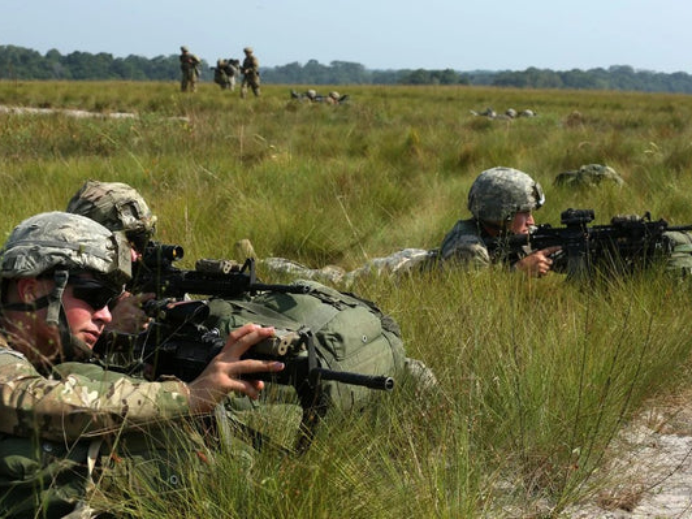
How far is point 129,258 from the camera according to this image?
3001 millimetres

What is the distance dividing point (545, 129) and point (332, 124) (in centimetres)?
415

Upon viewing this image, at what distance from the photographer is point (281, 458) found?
2.65 meters

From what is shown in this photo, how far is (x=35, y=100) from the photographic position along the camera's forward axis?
74.3 feet

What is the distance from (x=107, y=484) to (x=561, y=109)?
29.6 m

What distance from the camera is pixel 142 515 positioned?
2408 mm

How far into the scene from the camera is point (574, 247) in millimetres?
5517

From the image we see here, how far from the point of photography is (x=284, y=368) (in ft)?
8.52

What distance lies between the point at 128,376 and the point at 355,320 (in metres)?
1.03

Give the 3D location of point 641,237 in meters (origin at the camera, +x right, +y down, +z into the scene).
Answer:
(1.89, -0.14, 5.46)

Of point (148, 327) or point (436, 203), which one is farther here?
point (436, 203)

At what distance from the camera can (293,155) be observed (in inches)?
434

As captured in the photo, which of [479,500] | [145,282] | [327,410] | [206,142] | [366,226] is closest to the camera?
[479,500]

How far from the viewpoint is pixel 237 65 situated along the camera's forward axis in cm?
3844

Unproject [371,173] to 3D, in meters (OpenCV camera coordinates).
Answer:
(0.28, -0.96, 9.51)

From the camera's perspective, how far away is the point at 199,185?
7.94 m

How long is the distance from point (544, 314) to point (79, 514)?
9.31ft

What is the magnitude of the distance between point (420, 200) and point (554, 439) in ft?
19.1

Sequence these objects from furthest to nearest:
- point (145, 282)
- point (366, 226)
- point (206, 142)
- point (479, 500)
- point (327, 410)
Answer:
point (206, 142) → point (366, 226) → point (145, 282) → point (327, 410) → point (479, 500)

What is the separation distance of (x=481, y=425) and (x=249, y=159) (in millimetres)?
7653

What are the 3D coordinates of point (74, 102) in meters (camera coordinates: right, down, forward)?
(-7.55, -4.38, 23.57)

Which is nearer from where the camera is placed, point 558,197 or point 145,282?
point 145,282

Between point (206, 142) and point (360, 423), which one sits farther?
point (206, 142)
